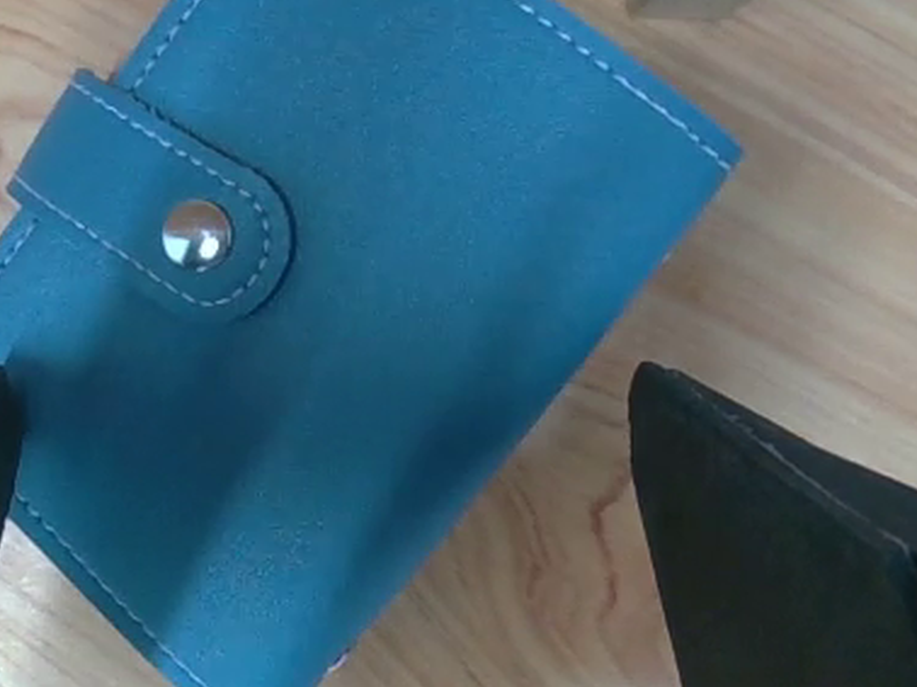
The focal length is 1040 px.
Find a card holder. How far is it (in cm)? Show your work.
Position in the image: (379, 180)
Opposite edges: (61, 100), (506, 453)
Apparent size = √((506 - 61)² + (453 - 100)²) = 568 px
Real size ≈ 7.7 cm
Depth = focal length · real size / apparent size = 1040 · 7.7 / 568 = 14.1 cm
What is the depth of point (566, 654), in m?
0.161
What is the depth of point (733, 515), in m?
0.110
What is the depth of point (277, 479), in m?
0.138
